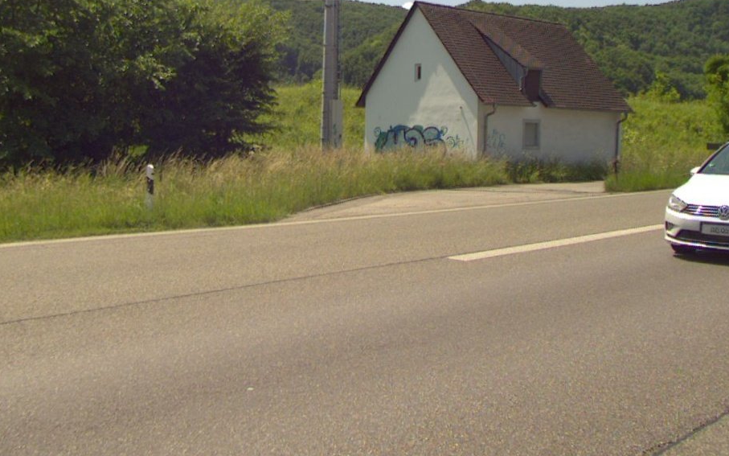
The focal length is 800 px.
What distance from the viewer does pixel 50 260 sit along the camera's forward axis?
9.16m

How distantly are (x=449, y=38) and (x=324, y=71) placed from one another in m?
6.58

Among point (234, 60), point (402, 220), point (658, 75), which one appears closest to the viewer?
point (402, 220)

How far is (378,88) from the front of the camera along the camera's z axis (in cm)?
3595

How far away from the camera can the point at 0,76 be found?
19.1m

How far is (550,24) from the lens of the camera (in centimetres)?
3910

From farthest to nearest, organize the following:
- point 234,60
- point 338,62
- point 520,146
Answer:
1. point 520,146
2. point 338,62
3. point 234,60

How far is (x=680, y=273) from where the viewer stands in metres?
9.11

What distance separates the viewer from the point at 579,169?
33.5 m

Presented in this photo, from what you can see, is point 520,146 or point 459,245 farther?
point 520,146

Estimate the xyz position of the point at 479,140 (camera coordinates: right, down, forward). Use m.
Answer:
(4.48, -3.33, 31.93)

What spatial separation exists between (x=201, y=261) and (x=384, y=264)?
83.3 inches

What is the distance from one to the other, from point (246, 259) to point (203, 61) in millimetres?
15355

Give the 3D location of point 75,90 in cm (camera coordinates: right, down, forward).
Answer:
(-811, -368, 2151)

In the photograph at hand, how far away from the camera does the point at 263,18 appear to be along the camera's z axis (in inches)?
1056

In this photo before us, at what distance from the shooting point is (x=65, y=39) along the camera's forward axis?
22.2m

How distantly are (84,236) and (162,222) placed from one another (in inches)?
73.6

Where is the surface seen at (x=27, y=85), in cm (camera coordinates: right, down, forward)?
(-839, -337, 1890)

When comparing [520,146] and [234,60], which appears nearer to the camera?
[234,60]

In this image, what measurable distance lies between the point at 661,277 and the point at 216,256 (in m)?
4.96

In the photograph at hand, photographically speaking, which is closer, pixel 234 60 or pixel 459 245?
pixel 459 245

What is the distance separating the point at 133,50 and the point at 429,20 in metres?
13.4

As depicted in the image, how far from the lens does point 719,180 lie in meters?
10.6
